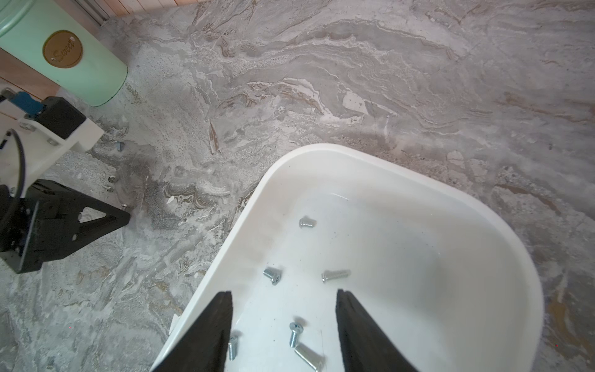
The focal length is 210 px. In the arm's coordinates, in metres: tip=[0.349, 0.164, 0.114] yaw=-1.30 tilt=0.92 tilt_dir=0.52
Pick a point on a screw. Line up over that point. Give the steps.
Screw: pixel (296, 327)
Spot straight below the gripper: (322, 292)
Error right in the image ≈ -0.023 m
Error up in the image ≈ -0.026 m
Image right, in the arm's axes = (cos(yaw), sin(yaw)) = (cos(-1.30), sin(-1.30)) = (0.267, -0.964)
Image up, in the arm's axes = (-sin(yaw), cos(yaw)) = (0.964, 0.267)
Move = error right × image right + error up × image up = -0.023 × (0.267, -0.964) + (-0.026) × (0.964, 0.267) = (-0.031, 0.015) m
Goal = tip + move = (0.349, 0.164) + (-0.031, 0.015) = (0.318, 0.179) m
Distance to move = √((-0.031)² + 0.015²) = 0.034 m
Already lined up (within 0.02 m)? 0.034 ≥ 0.02, so no
